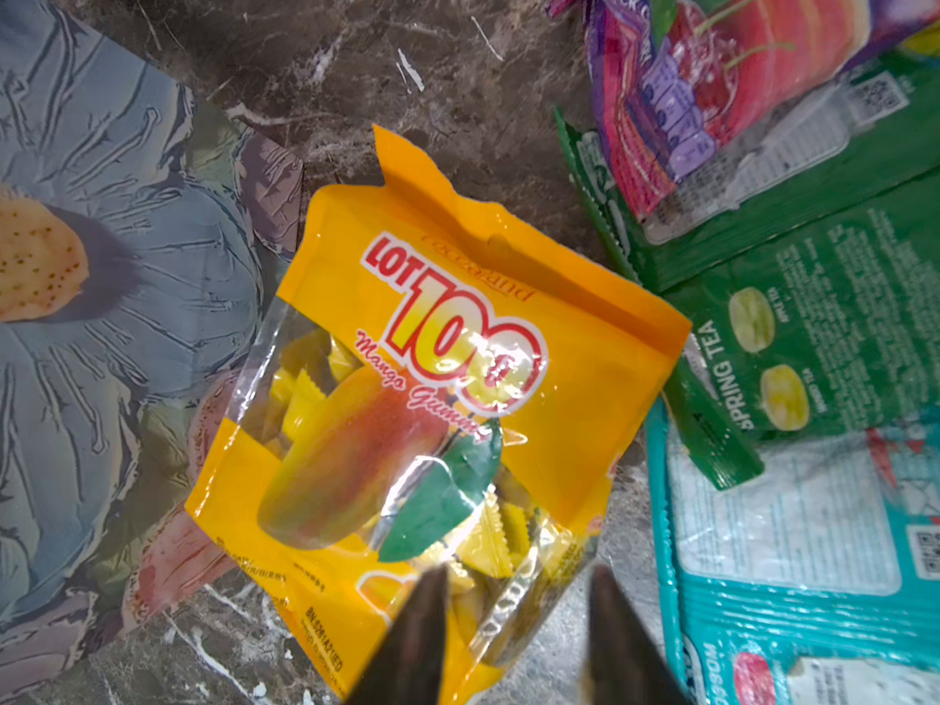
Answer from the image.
Q1. Suppose this picture is shown in a mirrored, selfie-style preview. Does the teal packet @ x=889, y=565 appear on the left or right side of the yellow packet @ x=436, y=383?
(1) right
(2) left
A1. (2)

Q2. Poking the yellow packet @ x=436, y=383 so it drifts away from the teal packet @ x=889, y=565: left or right side, as the camera sees it?
(1) left
(2) right
A2. (2)

Q3. Working up from the photo's lower edge, would the yellow packet @ x=436, y=383 be met later than the teal packet @ x=889, y=565?
(1) no
(2) yes
A3. (2)

